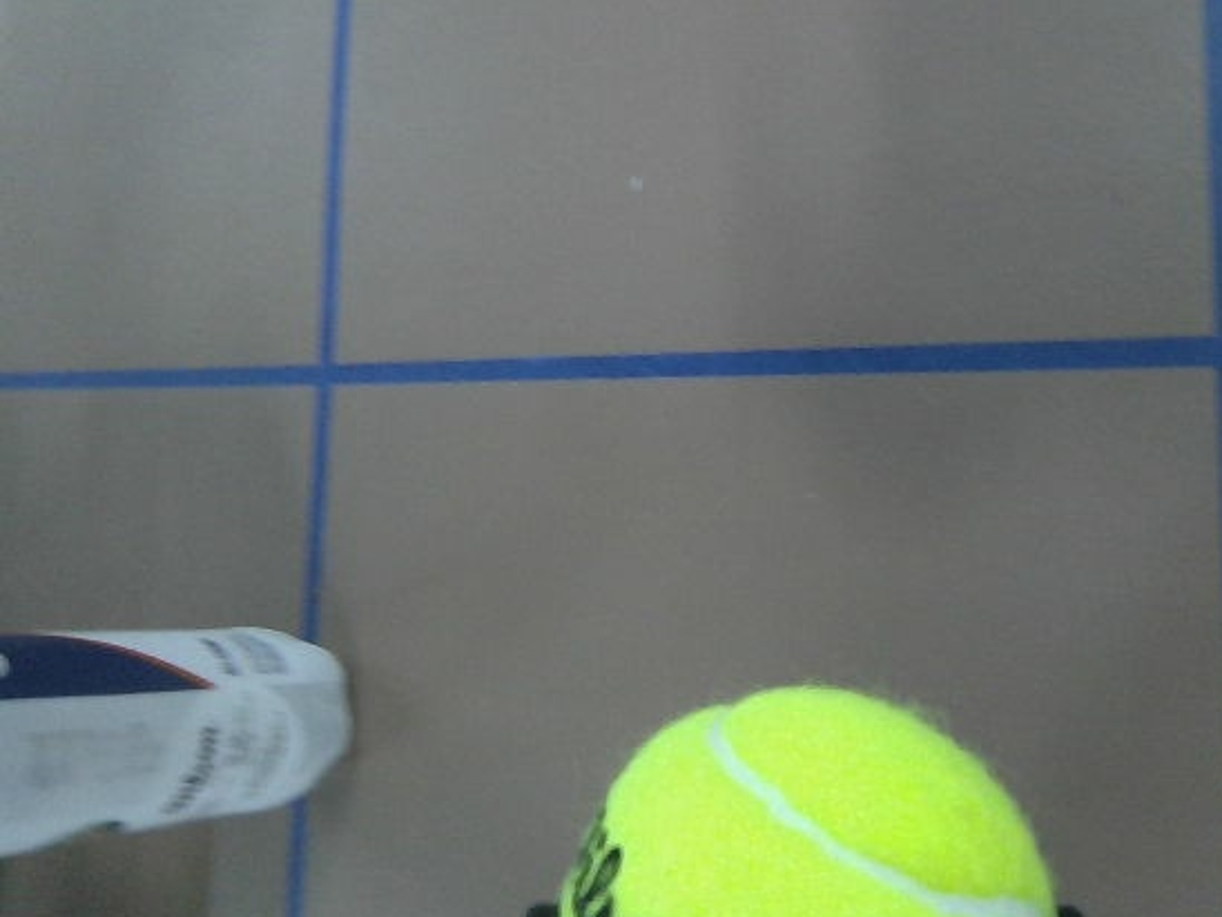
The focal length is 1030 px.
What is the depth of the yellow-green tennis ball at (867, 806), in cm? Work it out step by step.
Real size ≈ 5.5 cm
Opposite edges: (605, 806), (1015, 806)
Size in the image = 1015 − 605 = 410 px
Depth = focal length × real size ÷ size in the image = 1030 × 5.5 ÷ 410 = 13.8 cm
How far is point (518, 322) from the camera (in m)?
0.444
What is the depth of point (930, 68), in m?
0.378
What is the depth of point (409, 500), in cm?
46.1
